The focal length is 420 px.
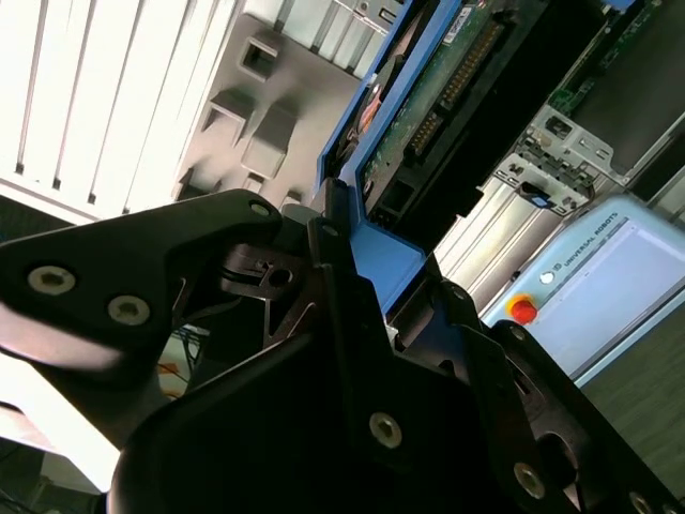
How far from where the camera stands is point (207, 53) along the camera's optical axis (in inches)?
16.38

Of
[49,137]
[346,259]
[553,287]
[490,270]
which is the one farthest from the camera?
[490,270]

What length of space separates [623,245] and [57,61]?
0.649m

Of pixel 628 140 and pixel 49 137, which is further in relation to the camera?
pixel 49 137

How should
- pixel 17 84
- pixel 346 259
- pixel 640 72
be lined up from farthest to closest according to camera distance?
1. pixel 17 84
2. pixel 640 72
3. pixel 346 259

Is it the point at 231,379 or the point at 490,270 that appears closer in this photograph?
the point at 231,379

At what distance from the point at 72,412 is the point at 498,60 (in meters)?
0.122

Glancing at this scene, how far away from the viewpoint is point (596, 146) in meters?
0.294

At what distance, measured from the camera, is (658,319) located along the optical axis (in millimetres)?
581

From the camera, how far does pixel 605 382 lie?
1909mm

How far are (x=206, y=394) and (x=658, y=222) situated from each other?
57.5 cm

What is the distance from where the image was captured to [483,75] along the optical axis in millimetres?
115

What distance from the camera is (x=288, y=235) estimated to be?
0.116m

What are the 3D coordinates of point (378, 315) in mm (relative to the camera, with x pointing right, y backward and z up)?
(8, -91, -13)

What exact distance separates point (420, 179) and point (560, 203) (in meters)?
0.289

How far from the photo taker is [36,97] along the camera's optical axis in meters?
0.436

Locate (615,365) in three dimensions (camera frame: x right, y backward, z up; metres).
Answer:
(1.210, -1.850, -0.490)

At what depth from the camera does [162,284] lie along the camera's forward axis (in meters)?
0.075

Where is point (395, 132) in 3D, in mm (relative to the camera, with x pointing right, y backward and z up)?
(19, -148, 43)

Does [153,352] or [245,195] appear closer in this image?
[153,352]

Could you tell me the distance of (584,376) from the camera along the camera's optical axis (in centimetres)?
62.6

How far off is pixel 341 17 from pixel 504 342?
0.380 metres

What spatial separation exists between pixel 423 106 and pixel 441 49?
0.075 ft
